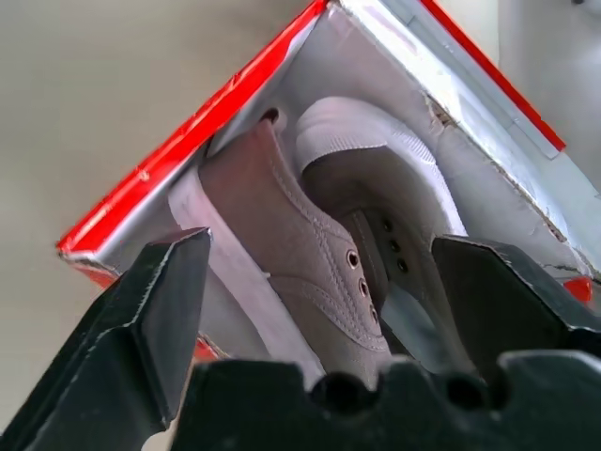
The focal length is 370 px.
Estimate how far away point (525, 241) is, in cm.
16.6
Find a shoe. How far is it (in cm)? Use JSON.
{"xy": [307, 254], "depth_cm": 12.5}
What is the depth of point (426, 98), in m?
0.153
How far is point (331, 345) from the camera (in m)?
0.122
